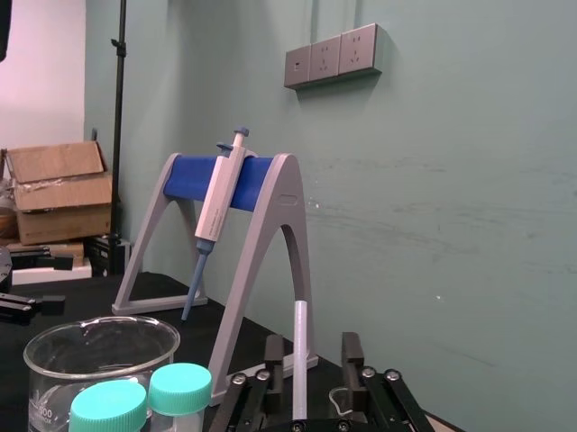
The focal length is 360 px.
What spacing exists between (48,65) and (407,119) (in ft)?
8.229

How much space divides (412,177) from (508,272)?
0.235m

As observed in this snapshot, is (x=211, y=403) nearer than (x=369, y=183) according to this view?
Yes

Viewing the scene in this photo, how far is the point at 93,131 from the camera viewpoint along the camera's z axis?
2.256 metres

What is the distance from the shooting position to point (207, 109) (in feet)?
4.023

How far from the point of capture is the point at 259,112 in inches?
40.25

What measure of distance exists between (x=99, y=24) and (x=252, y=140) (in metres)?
1.774

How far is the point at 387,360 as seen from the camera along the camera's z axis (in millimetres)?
731

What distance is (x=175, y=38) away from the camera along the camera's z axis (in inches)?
54.93

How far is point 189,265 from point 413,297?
0.925 m

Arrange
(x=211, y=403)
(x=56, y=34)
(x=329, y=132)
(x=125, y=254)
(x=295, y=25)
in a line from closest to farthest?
(x=211, y=403)
(x=329, y=132)
(x=295, y=25)
(x=125, y=254)
(x=56, y=34)

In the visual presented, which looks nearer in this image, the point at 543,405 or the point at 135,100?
the point at 543,405

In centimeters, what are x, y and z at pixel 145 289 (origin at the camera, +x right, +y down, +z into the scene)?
(-30.0, 13.9, 72.5)

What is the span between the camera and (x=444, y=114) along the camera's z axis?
2.099 feet

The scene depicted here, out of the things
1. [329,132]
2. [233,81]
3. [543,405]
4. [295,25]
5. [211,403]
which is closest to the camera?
[211,403]

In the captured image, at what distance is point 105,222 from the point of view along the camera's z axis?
177.5 centimetres

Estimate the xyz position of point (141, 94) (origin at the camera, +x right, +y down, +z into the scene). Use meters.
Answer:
(-0.708, -0.596, 1.655)

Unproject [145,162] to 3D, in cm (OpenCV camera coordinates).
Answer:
(-67.2, -27.3, 162.5)

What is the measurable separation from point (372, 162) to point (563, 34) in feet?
1.176

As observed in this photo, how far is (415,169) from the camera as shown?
2.240 feet

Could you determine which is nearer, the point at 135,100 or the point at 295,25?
the point at 295,25

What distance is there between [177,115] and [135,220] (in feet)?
2.040

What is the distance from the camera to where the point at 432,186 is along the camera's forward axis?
659mm
